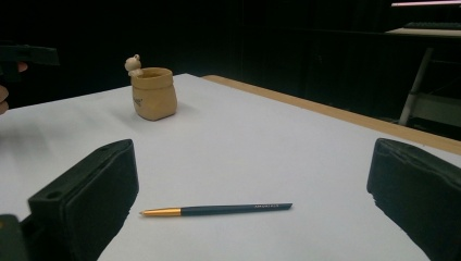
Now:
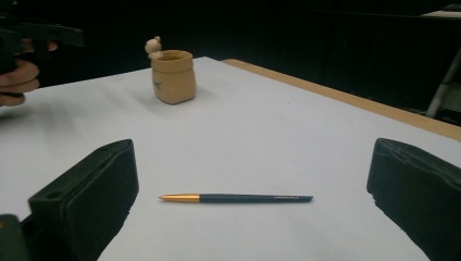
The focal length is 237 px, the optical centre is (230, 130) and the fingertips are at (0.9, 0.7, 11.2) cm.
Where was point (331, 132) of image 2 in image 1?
[310, 141]
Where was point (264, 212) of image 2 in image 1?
[246, 222]
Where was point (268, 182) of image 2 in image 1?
[249, 192]
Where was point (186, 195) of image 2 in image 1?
[167, 209]
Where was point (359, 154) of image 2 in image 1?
[338, 162]
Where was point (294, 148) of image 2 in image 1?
[275, 158]
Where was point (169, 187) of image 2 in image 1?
[150, 202]
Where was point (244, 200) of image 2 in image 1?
[226, 211]
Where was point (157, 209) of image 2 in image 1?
[138, 225]
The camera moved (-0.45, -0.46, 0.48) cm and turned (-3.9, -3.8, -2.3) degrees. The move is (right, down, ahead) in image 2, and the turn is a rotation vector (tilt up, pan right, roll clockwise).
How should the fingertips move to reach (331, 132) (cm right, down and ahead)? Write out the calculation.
Match in image 1: (310, 141)
Lens distortion: small
Without the rotation = (310, 141) rotated by (3.9, 3.8, 2.3) degrees = (328, 129)
Parallax in x = 328 − 331 = -3 px, too small to triangulate
Depth by eye ≈ 33.9 cm
Right of the camera = (x − centre x) × depth ÷ focal length = (331 − 230) × 33.9 ÷ 237 = 14.4 cm
Down from the camera = (y − centre y) × depth ÷ focal length = (132 − 130) × 33.9 ÷ 237 = 0.3 cm
From the fingertips = (right, down, depth) − fingertips = (14.4, 0.3, 33.9) − (0.9, 0.7, 11.2) = (13.5, -0.4, 22.7) cm
If I closed now, would that point be between the fingertips? no
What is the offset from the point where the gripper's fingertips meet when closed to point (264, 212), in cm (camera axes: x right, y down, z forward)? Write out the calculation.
Match in image 1: (246, 222)
Lens distortion: small
Without the rotation = (246, 222) rotated by (3.9, 3.8, 2.3) degrees = (258, 205)
Parallax in y = 205 − 212 = -7 px, too small to triangulate
Depth by eye ≈ 21.7 cm
Right of the camera = (x − centre x) × depth ÷ focal length = (264 − 230) × 21.7 ÷ 237 = 3.1 cm
Down from the camera = (y − centre y) × depth ÷ focal length = (212 − 130) × 21.7 ÷ 237 = 7.5 cm
From the fingertips = (right, down, depth) − fingertips = (3.1, 7.5, 21.7) − (0.9, 0.7, 11.2) = (2.2, 6.8, 10.5) cm
If I closed now, would that point be between the fingertips? no
